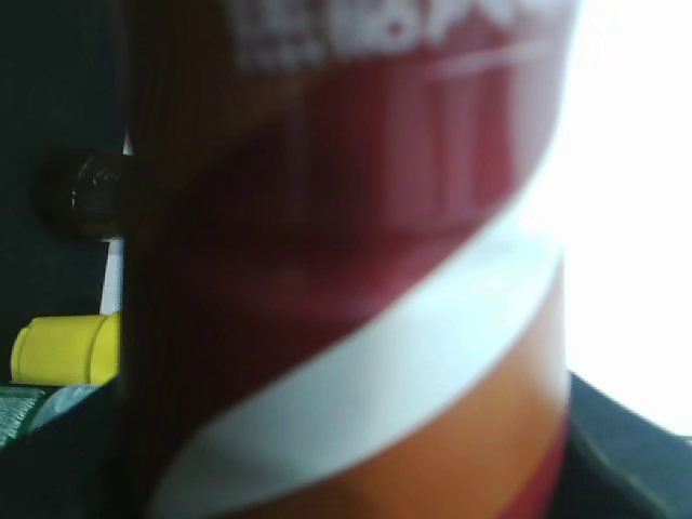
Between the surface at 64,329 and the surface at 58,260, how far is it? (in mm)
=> approx 64 mm
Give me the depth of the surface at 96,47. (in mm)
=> The depth is 442 mm.
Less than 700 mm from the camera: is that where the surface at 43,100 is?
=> yes
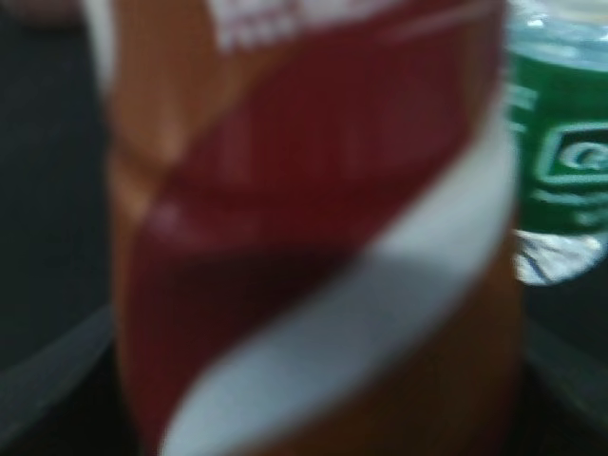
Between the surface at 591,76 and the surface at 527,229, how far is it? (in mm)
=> approx 49 mm
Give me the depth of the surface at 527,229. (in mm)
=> The depth is 146 mm.
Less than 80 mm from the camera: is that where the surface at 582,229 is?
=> no
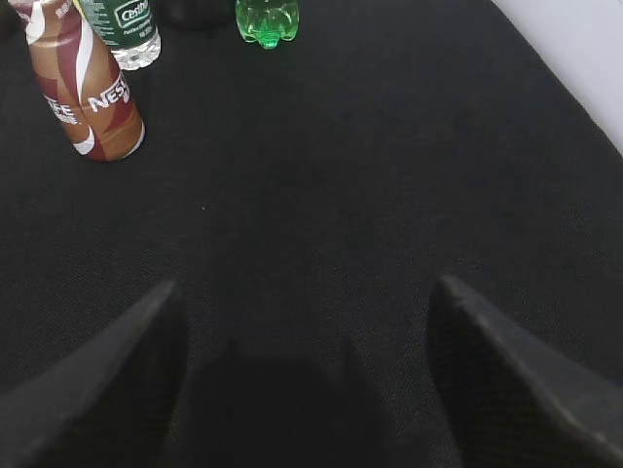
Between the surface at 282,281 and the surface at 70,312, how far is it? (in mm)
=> approx 130 mm
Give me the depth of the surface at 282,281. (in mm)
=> The depth is 306 mm.
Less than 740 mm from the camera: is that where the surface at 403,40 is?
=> yes
